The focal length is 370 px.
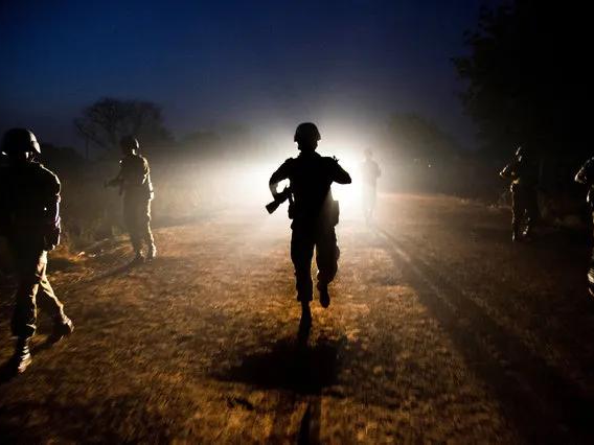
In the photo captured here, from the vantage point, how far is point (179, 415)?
2.53 metres

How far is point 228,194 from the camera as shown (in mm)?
21537

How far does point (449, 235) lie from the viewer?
916cm

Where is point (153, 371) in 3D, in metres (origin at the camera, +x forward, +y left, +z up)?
(3.12, 1.21, -1.25)

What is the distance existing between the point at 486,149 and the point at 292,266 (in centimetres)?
3704

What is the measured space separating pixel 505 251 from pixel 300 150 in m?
5.48

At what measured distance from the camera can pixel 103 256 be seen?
740 cm

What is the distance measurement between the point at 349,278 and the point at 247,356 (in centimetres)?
274

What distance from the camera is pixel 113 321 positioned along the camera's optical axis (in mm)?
4219

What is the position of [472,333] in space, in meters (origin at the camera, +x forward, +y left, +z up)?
(3.66, -1.75, -1.11)

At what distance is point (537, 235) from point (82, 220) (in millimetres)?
11825

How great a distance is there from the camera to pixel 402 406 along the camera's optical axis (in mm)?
2565

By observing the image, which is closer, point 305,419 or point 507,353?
point 305,419

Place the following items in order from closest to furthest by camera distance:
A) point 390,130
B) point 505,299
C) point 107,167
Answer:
1. point 505,299
2. point 107,167
3. point 390,130

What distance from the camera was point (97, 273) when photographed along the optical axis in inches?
246

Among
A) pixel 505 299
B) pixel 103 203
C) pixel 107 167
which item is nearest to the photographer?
pixel 505 299

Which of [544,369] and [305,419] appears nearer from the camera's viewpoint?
[305,419]

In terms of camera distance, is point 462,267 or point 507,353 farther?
point 462,267

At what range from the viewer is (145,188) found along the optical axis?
699 centimetres

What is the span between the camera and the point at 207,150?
5790cm

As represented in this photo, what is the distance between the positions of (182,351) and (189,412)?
98 centimetres

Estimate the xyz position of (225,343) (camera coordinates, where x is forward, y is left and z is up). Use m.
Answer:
(3.65, 0.70, -1.19)

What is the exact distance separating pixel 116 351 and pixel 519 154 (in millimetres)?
8347
